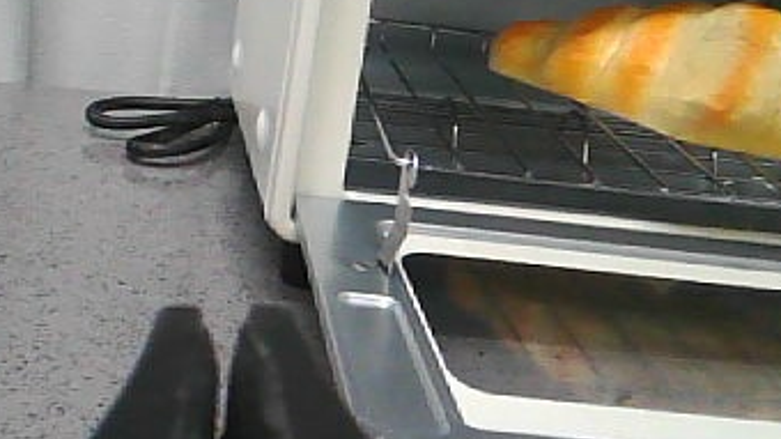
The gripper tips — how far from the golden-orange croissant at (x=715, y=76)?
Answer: 33.8 centimetres, roughly.
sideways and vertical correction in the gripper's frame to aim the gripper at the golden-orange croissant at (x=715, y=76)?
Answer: You'd move 17.7 centimetres right and 7.4 centimetres down.
